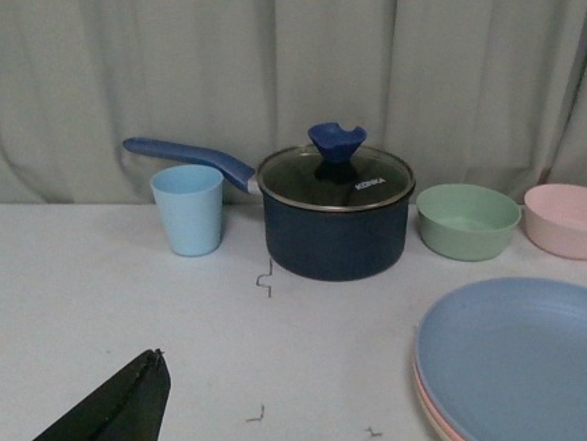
| camera proximity the spot at (351, 174) vs the spot at (495, 133) | spot at (351, 174) |
| the spot at (168, 83) depth value (inches) | 23.7 |
| the spot at (544, 175) z distance from camera (inches) | 26.7 |
| real distance the spot at (401, 144) to the spot at (495, 133) (inches) | 4.6 |
| the spot at (401, 144) distance from viewpoint (inches) | 25.5 |
| lens-to-spot at (412, 23) distance (inches) | 22.3 |
| the spot at (340, 331) depth value (inches) | 19.4 |
